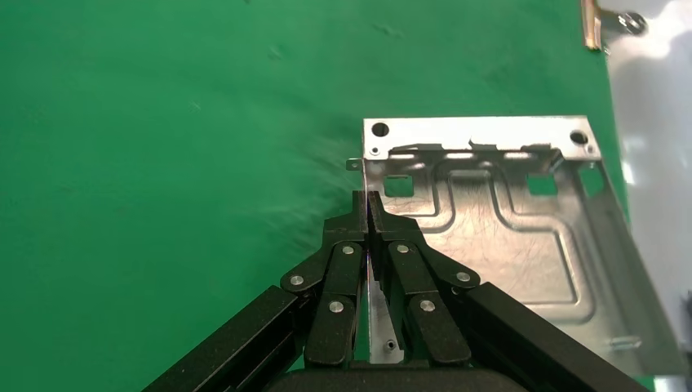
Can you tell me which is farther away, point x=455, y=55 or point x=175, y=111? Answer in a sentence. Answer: The more distant is point x=455, y=55.
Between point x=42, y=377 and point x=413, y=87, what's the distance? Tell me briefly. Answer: 24.1 cm or so.
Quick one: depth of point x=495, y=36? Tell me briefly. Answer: About 25.3 cm.
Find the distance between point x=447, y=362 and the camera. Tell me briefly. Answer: Estimated at 7.3 cm.
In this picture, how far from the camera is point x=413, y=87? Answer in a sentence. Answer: It's roughly 22.9 cm from the lens.
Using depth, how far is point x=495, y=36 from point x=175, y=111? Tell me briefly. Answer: Close to 21.9 cm.
